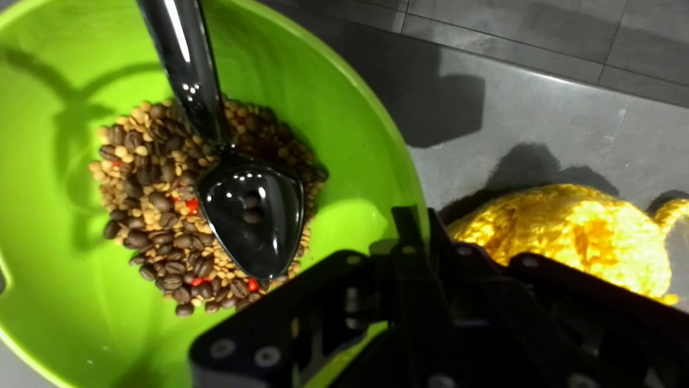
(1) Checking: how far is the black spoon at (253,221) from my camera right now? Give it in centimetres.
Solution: 19.4 cm
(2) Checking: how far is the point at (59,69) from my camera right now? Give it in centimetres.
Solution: 16.0 cm
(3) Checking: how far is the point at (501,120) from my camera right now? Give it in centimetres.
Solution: 24.4 cm
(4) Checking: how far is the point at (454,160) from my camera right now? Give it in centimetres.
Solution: 24.9 cm
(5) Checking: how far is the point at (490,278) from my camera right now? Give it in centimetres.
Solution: 10.5 cm
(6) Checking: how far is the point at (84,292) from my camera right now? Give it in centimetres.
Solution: 19.4 cm
